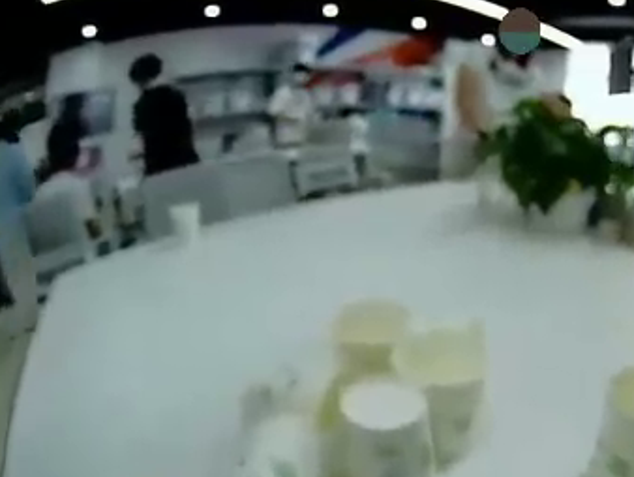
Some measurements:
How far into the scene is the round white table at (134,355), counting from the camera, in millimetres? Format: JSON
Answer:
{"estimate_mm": 476}
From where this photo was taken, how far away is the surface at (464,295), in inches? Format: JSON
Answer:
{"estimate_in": 21.0}
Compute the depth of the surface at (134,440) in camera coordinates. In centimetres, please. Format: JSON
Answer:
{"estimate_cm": 32.4}
